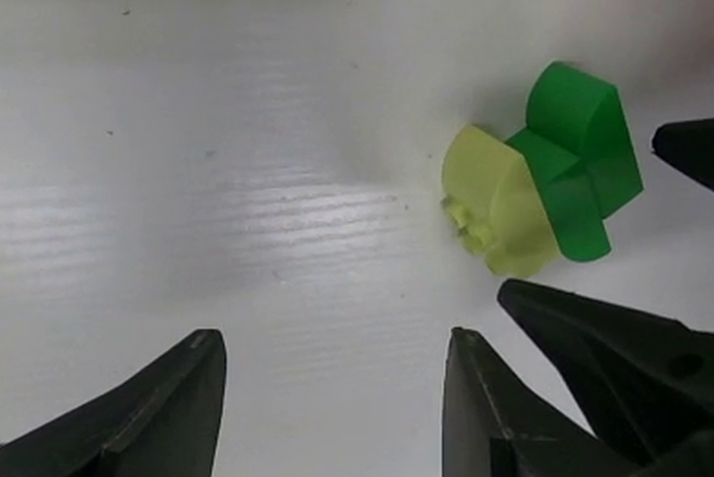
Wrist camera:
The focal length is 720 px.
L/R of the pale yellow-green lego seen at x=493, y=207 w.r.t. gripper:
right
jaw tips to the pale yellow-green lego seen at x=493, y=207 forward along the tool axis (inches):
3
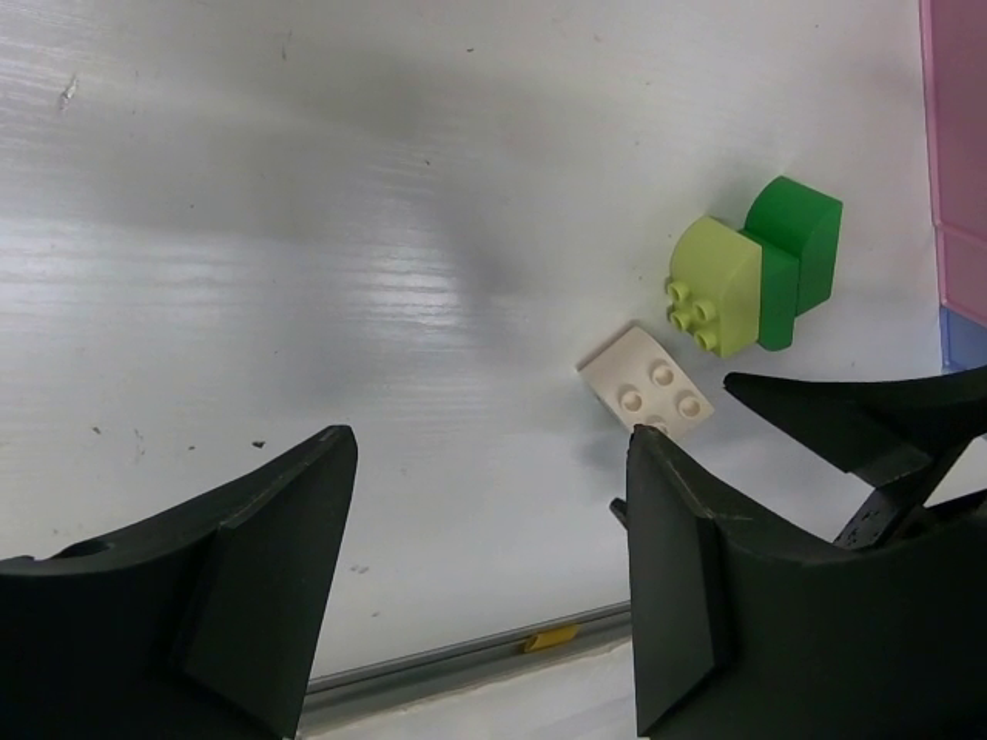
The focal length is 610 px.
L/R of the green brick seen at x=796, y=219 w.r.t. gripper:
right
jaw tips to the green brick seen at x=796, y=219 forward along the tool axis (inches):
5
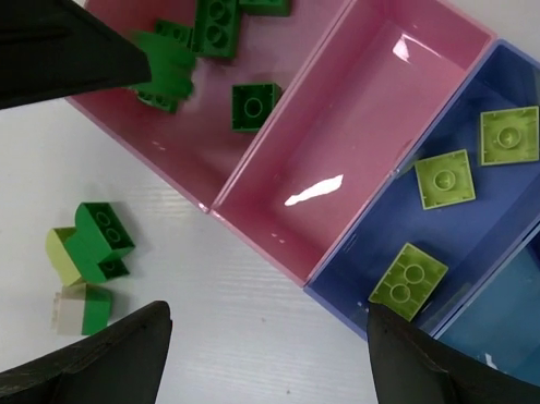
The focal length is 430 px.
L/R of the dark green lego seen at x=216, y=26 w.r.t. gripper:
left
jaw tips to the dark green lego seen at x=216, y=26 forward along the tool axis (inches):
10
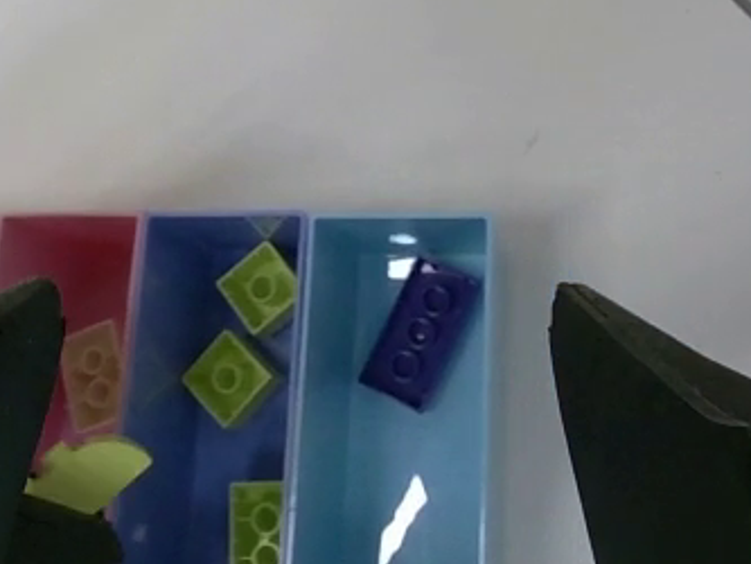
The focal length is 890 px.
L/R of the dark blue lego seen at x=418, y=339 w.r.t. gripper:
right
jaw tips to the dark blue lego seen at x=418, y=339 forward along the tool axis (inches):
5
